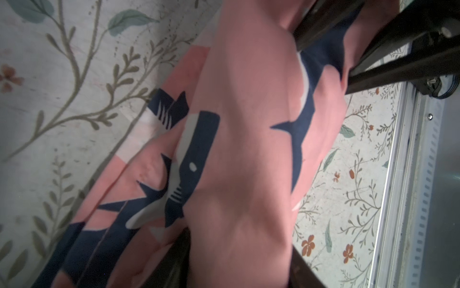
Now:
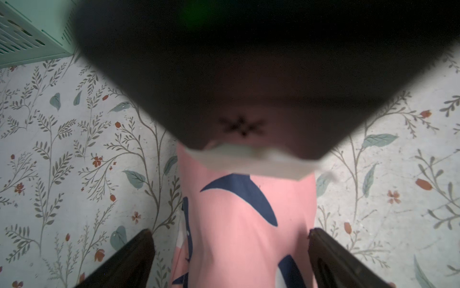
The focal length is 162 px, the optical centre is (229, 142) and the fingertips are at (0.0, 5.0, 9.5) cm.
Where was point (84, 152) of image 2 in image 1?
out of view
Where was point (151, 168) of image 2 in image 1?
[78, 1]
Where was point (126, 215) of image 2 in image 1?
out of view
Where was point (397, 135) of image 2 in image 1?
[355, 134]
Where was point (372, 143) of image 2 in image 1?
[342, 132]
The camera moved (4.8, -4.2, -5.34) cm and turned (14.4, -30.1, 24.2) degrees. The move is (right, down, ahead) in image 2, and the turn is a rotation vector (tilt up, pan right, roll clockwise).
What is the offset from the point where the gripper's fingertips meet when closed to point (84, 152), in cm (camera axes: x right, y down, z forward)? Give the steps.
Same point in image 1: out of view, so can't triangulate
Depth ≈ 20.4 cm
Right of the camera ≈ -18.4 cm
Down from the camera ≈ 1.1 cm
From the fingertips = (right, down, depth) - fingertips = (-18.4, 1.1, 20.4) - (0.0, 5.0, 9.5) = (-18.4, -3.9, 10.9) cm
Would closing now pinch that exact spot? no
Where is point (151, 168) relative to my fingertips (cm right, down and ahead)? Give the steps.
Same point in image 1: (78, 1)
Lens distortion: small, but non-square pixels can throw off triangulation
Depth ≈ 18.1 cm
Right of the camera ≈ -8.8 cm
Down from the camera ≈ 2.6 cm
From the fingertips = (right, down, depth) - fingertips = (-8.8, 2.6, 18.1) - (0.0, 5.0, 9.5) = (-8.8, -2.4, 8.6) cm
Would closing now pinch that exact spot? no
